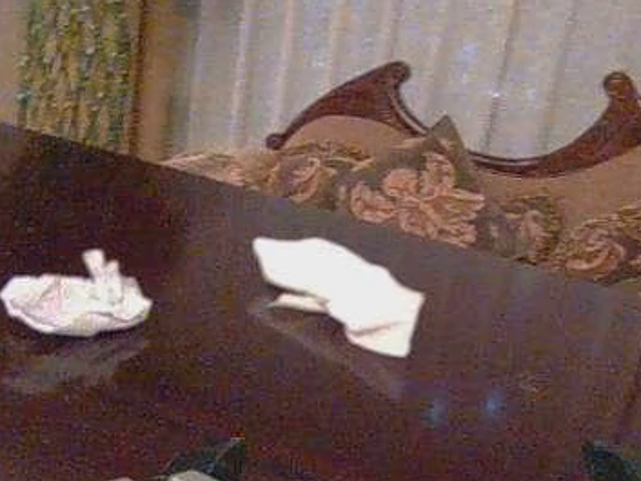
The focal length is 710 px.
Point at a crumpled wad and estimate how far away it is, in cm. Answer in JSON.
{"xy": [75, 302], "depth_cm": 35.0}
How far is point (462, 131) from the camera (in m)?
2.481
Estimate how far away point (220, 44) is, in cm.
271.6
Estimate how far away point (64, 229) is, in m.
0.500
